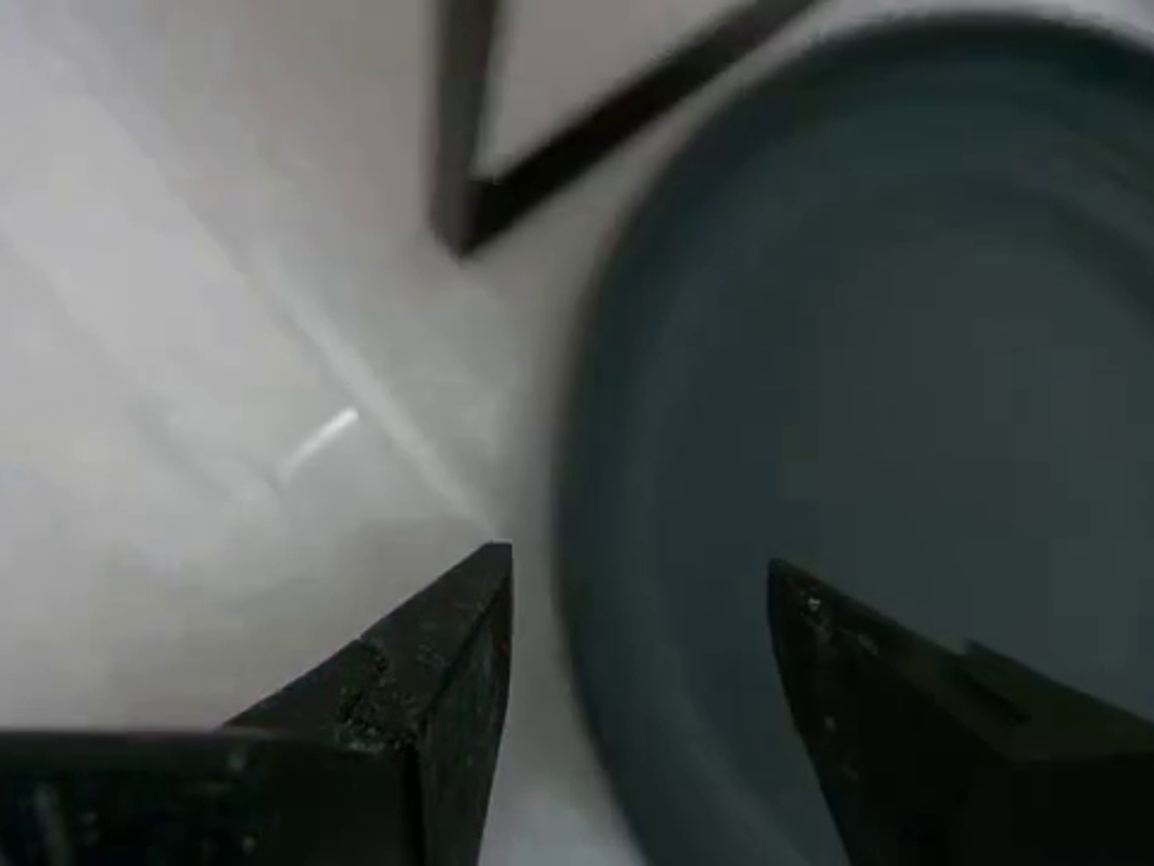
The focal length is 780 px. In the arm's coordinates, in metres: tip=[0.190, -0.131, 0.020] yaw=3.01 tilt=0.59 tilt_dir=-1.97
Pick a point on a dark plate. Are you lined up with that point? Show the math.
Dark plate: at (948, 376)
Where the gripper would land: (572, 576)
Gap right in the image ≈ 0.087 m
Gap up in the image ≈ 0.045 m
Image right, in the arm's axes = (cos(yaw), sin(yaw)) = (cos(3.01), sin(3.01)) = (-0.991, 0.131)
Image up, in the arm's axes = (-sin(yaw), cos(yaw)) = (-0.131, -0.991)
Move = gap right × image right + gap up × image up = 0.087 × (-0.991, 0.131) + 0.045 × (-0.131, -0.991) = (-0.092, -0.033) m
New position = tip + move = (0.190, -0.131) + (-0.092, -0.033) = (0.098, -0.164) m
Distance to move = √((-0.092)² + (-0.033)²) = 0.098 m
Lined up (within 0.02 m)? 0.098 ≥ 0.02, so no
